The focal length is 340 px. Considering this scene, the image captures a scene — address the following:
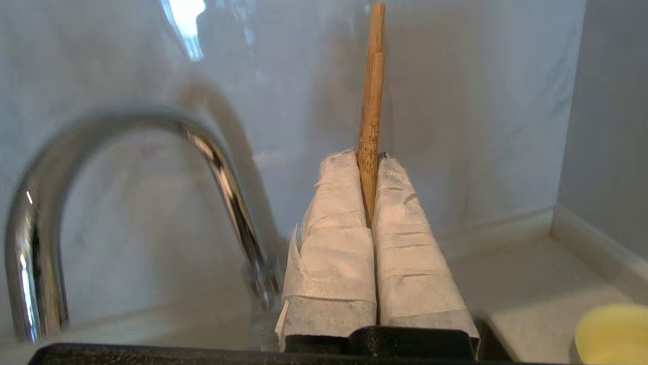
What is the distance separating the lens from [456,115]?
415 millimetres

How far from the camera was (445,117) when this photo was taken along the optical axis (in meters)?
0.414

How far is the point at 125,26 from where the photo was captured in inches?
12.63

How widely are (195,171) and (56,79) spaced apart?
15.5 cm

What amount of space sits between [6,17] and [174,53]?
0.453 feet

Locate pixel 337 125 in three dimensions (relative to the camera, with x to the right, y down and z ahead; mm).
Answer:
(16, -66, 399)

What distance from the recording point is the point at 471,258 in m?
0.499

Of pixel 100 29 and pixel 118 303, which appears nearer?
pixel 100 29

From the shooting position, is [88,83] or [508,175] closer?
[88,83]

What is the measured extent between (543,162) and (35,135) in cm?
61.0

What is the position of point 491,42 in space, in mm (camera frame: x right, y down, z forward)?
(190, -159, 381)

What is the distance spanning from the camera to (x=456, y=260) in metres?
0.502

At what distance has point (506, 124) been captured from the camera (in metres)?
0.430

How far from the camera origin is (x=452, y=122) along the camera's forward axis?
0.418 m

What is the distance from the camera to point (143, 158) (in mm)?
383

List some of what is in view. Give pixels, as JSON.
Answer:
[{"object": "light-wood chopsticks", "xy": [371, 96]}]

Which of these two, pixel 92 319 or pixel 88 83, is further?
pixel 92 319

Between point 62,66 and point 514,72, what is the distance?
483 millimetres
